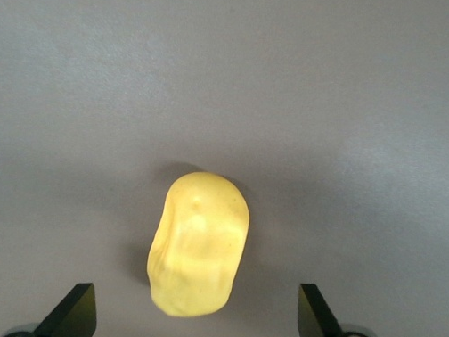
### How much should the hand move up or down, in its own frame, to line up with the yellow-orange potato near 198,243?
up: 0.027 m

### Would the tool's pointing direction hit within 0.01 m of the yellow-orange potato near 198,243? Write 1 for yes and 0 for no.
0

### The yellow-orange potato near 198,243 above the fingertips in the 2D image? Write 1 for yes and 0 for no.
1

